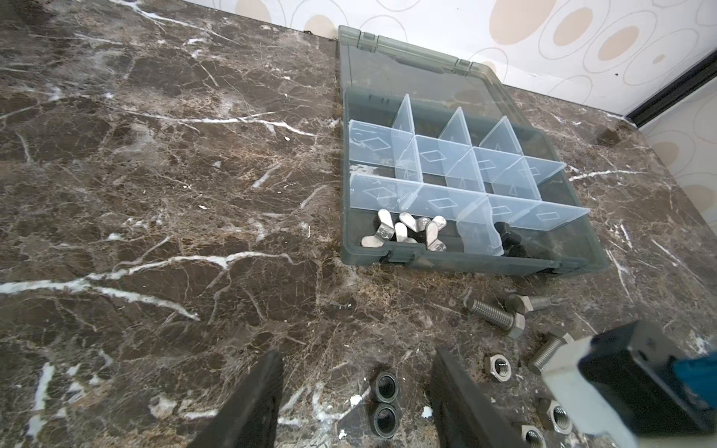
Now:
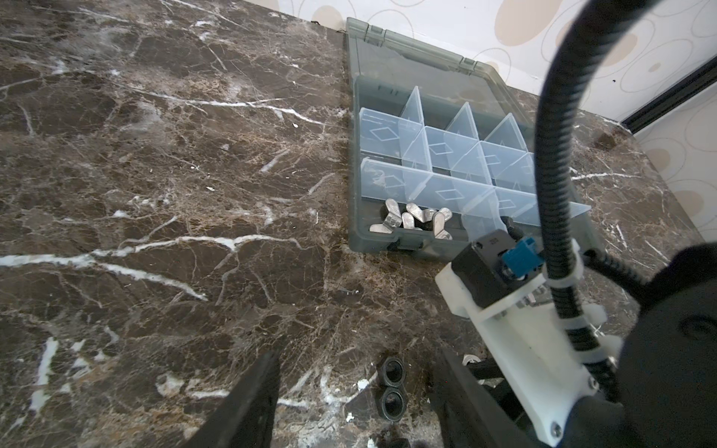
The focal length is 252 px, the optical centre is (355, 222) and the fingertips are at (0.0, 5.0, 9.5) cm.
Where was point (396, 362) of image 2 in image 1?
[389, 377]
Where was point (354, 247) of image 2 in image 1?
[346, 260]
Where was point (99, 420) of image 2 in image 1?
[93, 443]
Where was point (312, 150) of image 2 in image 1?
[304, 163]
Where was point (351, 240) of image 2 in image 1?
[343, 254]
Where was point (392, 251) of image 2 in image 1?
[384, 263]
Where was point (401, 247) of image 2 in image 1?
[392, 260]
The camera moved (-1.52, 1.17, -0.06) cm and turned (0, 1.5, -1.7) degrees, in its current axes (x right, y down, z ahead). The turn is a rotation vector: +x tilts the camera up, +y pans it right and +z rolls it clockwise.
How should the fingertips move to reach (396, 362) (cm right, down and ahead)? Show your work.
In image 1: (389, 377)
Lens distortion: small
Corrected for the turn = (389, 377) rotated by (0, -1.5, 1.7) degrees = (378, 377)
Parallax in x = 378 − 396 = -18 px
Pixels from centre = 378 − 355 = 23 px
Depth = (focal length × move right − pixels from centre × move ahead) ÷ parallax = (252 × (-1.52) − 23 × (-0.06)) ÷ (-18) = (-383.04 − (-1.38)) ÷ (-18) = -381.66 ÷ (-18) = 21.2 cm
Right of the camera ≈ 3.5 cm
Down from the camera ≈ 11.0 cm
Offset = (right, down, depth) − fingertips = (3.5, 11.0, 21.2) − (0.0, 5.0, 9.5) = (3.5, 6.0, 11.7) cm
Would closing now pinch that exact spot? no
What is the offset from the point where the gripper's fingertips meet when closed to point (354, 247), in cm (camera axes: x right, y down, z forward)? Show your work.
In image 1: (346, 260)
Lens distortion: small
Corrected for the turn = (346, 260) rotated by (0, -1.5, 1.7) degrees = (338, 260)
Parallax in x = 338 − 354 = -16 px
Pixels from centre = 338 − 355 = -17 px
Depth = (focal length × move right − pixels from centre × move ahead) ÷ parallax = (252 × (-1.52) − (-17) × (-0.06)) ÷ (-16) = (-383.04 − 1.02) ÷ (-16) = -384.06 ÷ (-16) = 24.0 cm
Right of the camera ≈ -0.1 cm
Down from the camera ≈ 2.2 cm
Offset = (right, down, depth) − fingertips = (-0.1, 2.2, 24.0) − (0.0, 5.0, 9.5) = (-0.1, -2.8, 14.5) cm
Would closing now pinch that exact spot? no
